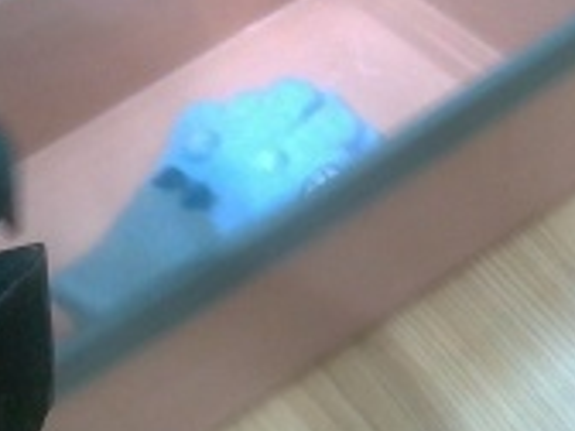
1. is the blue glove located at [254, 162] closer than 21 centimeters to the camera
Options: Yes | No
No
2. what depth is point [196, 83] at
Options: 35 centimeters | 60 centimeters
35 centimeters
3. how far away is point [292, 282] from the camera in this shot
Options: 41 centimeters | 20 centimeters | 10 centimeters
20 centimeters
4. Tell me how far into the scene point [35, 206] sits, measured from the camera.
Options: 15 centimeters | 33 centimeters
33 centimeters
5. What distance separates point [539, 1] from the camera?
Options: 46 centimeters | 17 centimeters | 28 centimeters
28 centimeters
6. ok so point [138, 422] and point [66, 306], which one is further away from the camera in this shot
Options: point [66, 306] | point [138, 422]
point [66, 306]
7. Need depth of point [118, 83] from the camera.
Options: 20 centimeters | 11 centimeters | 6 centimeters | 35 centimeters
35 centimeters
8. Measure the blue glove located at [254, 162] to point [118, 83], straight line.
Options: 4 centimeters | 2 centimeters | 16 centimeters | 8 centimeters
8 centimeters
